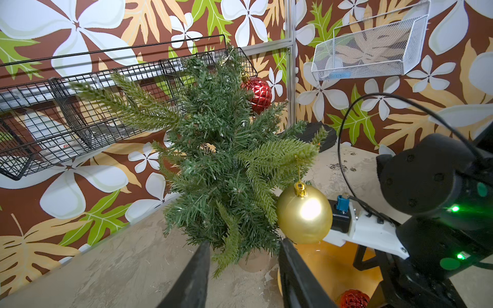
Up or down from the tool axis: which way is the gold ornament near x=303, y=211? Down.
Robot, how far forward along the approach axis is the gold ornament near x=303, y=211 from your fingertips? About 0.060 m.
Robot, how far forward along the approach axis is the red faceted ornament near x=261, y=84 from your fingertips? About 0.201 m.
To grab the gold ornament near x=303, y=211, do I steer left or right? Right.
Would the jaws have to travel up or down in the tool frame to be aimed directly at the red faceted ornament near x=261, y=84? Up.
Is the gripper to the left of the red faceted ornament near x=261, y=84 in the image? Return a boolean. True
